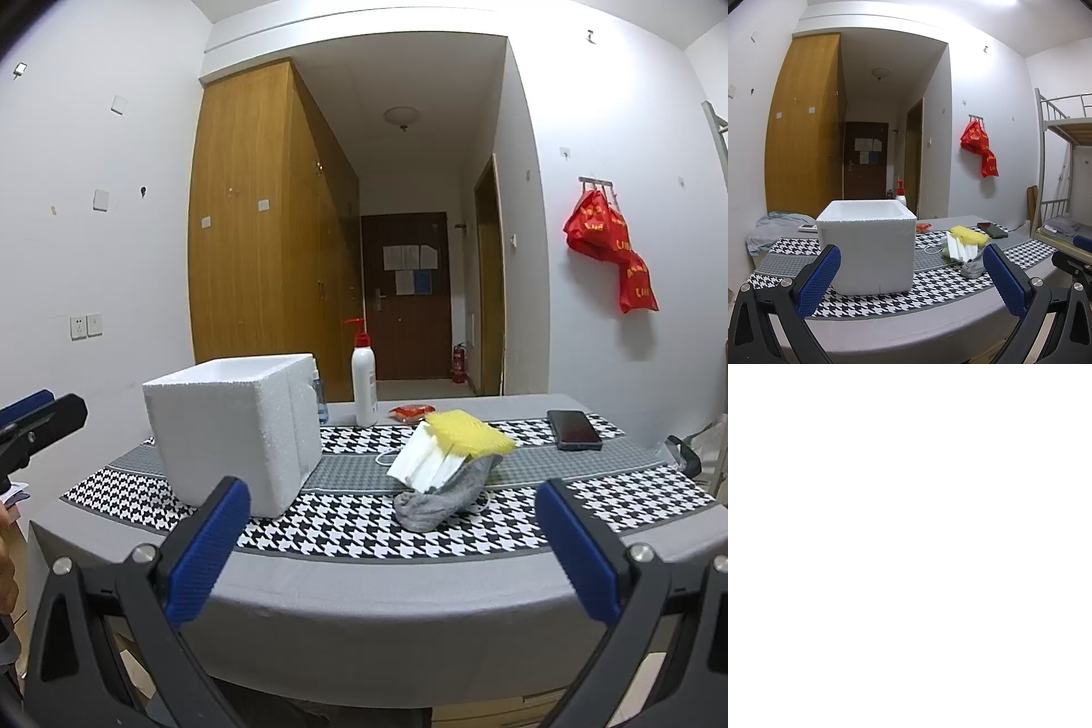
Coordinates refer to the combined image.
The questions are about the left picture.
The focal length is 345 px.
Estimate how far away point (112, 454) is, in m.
1.057
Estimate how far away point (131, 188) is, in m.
1.050
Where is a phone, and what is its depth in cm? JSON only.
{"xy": [575, 428], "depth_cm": 52.8}
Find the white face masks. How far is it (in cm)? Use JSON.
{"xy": [430, 459], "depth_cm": 42.5}
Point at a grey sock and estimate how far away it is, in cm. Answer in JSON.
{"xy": [441, 499], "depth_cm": 34.8}
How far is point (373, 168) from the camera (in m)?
3.487
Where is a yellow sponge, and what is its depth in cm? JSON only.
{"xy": [466, 430], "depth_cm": 43.5}
